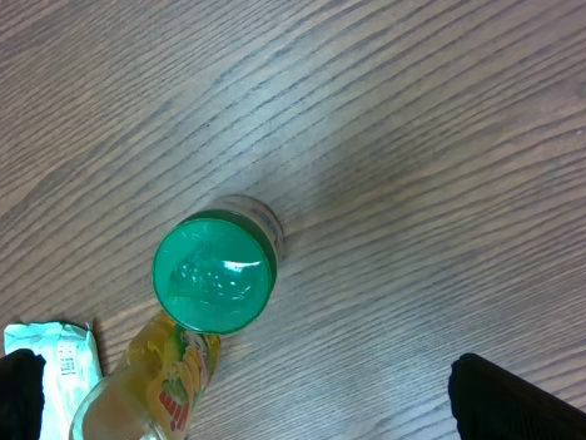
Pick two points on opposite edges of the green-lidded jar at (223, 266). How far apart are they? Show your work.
Real size ≈ 6.1 cm
Opposite edges: (180, 223), (263, 306)
Size in the image = sqrt((263 - 180)^2 + (306 - 223)^2) = 117 px
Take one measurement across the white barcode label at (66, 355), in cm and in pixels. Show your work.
Real size ≈ 2.5 cm
Opposite edges: (66, 342), (66, 375)
Size in the image = 375 - 342 = 33 px
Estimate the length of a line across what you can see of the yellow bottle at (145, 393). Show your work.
Real size ≈ 5.4 cm
Opposite edges: (107, 377), (191, 413)
Size in the image = sqrt((191 - 107)^2 + (413 - 377)^2) = 91 px
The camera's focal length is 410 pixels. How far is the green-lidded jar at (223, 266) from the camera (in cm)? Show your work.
Distance = focal length * real size / size in the image = 410 * 6.1 / 117 = 21.4 cm
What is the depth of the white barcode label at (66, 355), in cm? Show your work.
Distance = focal length * real size / size in the image = 410 * 2.5 / 33 = 31.1 cm
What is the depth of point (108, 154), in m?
0.294
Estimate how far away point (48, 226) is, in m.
0.311
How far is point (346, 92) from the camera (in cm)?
26.6
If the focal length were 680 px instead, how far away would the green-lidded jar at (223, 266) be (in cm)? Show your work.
Distance = focal length * real size / size in the image = 680 * 6.1 / 117 = 35.5 cm
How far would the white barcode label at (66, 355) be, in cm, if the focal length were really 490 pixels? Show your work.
Distance = focal length * real size / size in the image = 490 * 2.5 / 33 = 37.1 cm
